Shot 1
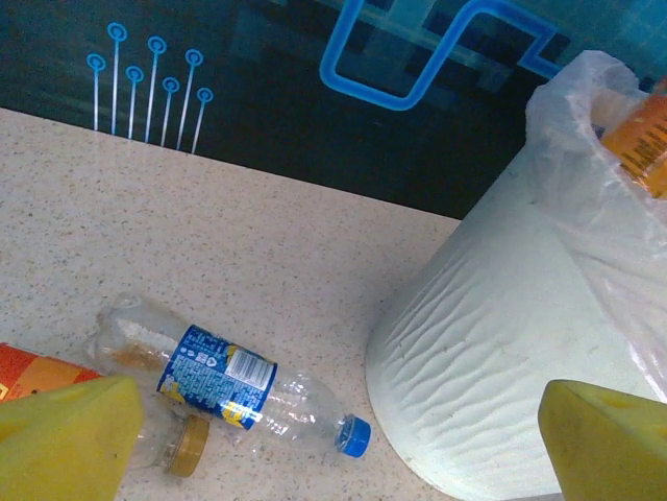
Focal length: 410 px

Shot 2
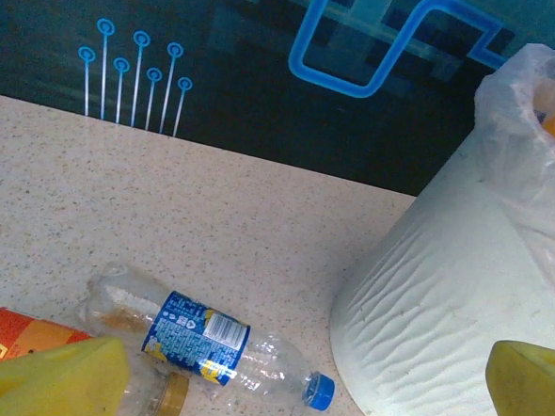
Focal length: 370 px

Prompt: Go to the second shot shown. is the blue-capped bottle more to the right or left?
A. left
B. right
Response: A

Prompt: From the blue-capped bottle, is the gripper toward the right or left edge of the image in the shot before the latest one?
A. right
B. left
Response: A

